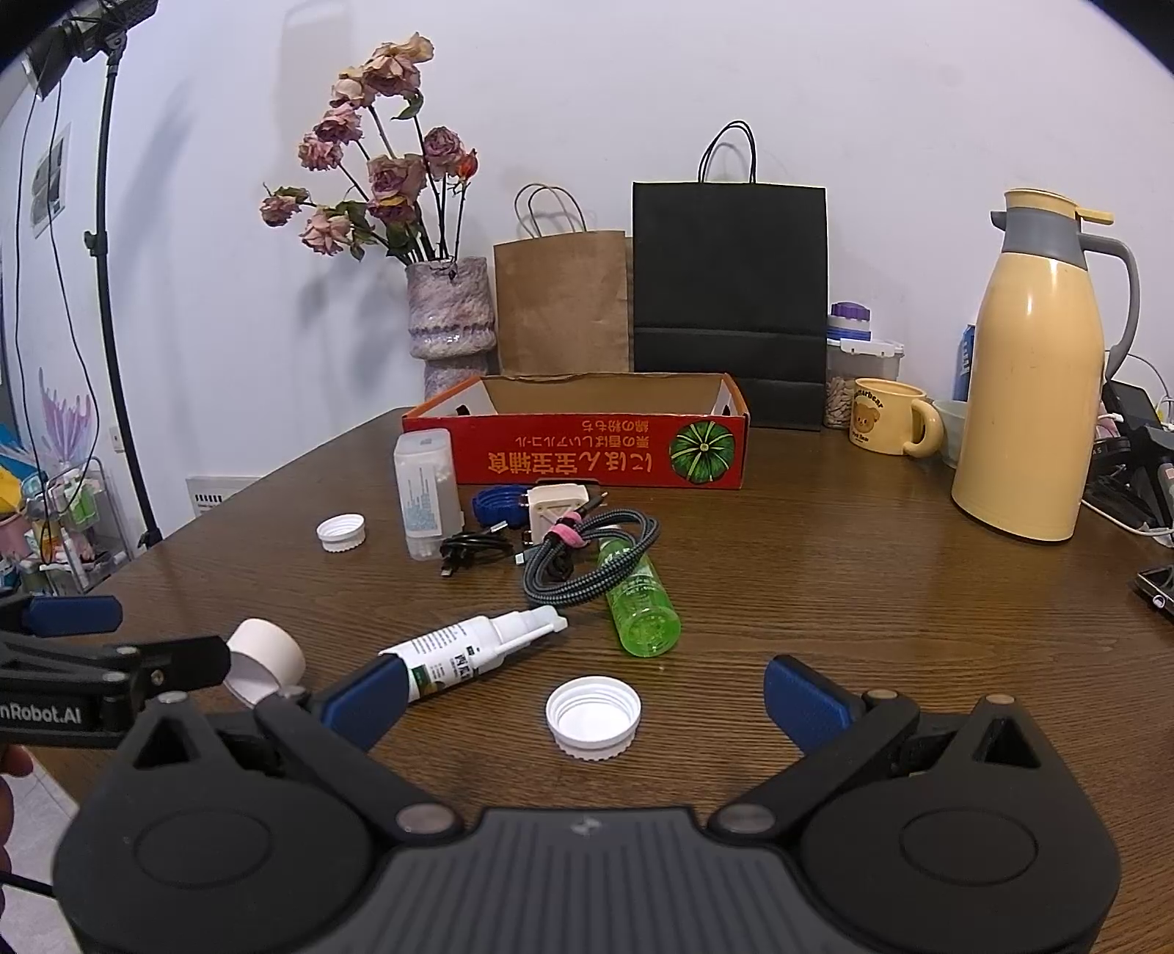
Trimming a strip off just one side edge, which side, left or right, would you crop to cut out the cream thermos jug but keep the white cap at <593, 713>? right
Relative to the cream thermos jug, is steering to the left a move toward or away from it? away from
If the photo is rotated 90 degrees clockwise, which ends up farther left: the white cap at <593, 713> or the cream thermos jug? the white cap
